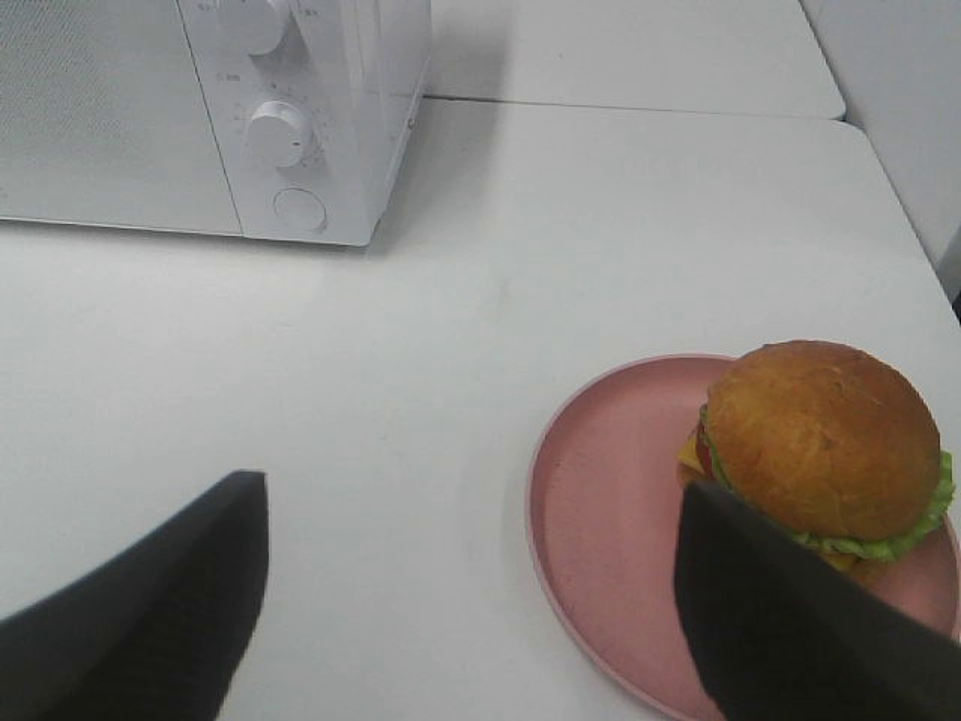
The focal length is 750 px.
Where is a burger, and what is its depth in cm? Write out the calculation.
Position in the image: (823, 442)
Edge pixels: (726, 375), (944, 522)
Size in pixels = √((944 - 726)² + (522 - 375)²) = 263 px
Real size ≈ 10.8 cm
Depth = focal length · real size / size in pixels = 750 · 10.8 / 263 = 30.8 cm
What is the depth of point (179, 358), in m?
0.468
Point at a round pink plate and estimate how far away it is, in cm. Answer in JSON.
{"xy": [599, 511], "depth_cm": 37.5}
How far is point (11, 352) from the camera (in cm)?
47.7
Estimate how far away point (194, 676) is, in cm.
8.9
